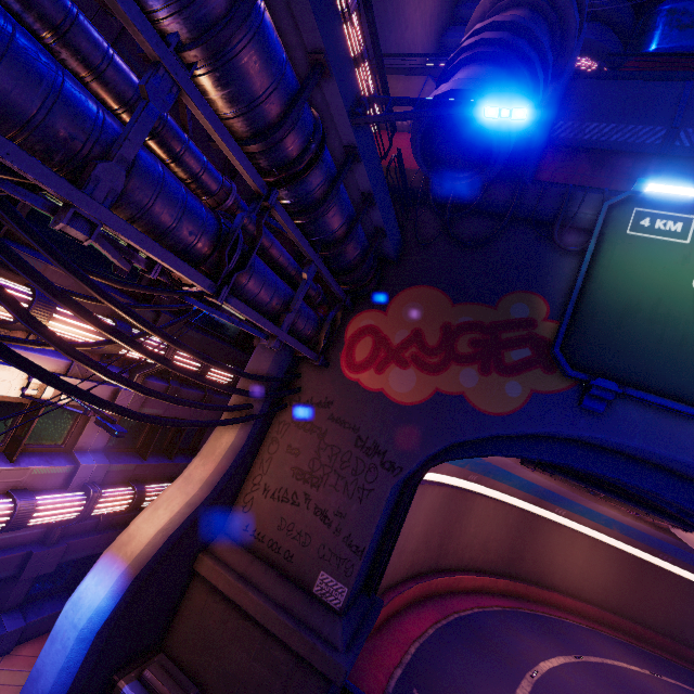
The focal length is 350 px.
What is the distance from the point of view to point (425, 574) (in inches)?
967

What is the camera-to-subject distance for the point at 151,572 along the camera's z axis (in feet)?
29.6

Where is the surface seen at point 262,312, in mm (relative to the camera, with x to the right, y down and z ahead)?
(-2072, -842, 8555)

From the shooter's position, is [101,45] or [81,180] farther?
[101,45]

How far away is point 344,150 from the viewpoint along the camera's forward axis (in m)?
7.78

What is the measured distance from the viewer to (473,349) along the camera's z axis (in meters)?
10.6

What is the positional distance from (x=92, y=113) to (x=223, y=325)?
9917 mm

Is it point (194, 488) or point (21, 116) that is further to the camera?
point (194, 488)

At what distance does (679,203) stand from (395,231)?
7655 millimetres

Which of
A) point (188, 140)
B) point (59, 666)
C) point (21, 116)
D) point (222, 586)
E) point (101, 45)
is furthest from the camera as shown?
point (222, 586)

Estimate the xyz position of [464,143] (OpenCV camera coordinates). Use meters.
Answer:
(3.08, -5.31, 9.07)

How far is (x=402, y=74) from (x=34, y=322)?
19569mm

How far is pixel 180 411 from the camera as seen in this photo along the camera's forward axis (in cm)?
1231

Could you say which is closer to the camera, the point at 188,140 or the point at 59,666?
the point at 188,140

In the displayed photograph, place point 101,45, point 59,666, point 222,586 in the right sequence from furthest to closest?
point 222,586, point 59,666, point 101,45

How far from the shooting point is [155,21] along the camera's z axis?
14.6 ft

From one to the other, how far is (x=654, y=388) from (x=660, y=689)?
35231 millimetres

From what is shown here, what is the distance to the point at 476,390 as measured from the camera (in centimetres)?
1026

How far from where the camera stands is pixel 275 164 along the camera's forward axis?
6605 mm

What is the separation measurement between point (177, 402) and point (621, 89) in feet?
61.4

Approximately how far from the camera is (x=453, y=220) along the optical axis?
1205 cm

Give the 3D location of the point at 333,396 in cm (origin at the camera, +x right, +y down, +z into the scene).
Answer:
(-45, 164, 1155)

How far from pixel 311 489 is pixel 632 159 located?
53.8 ft
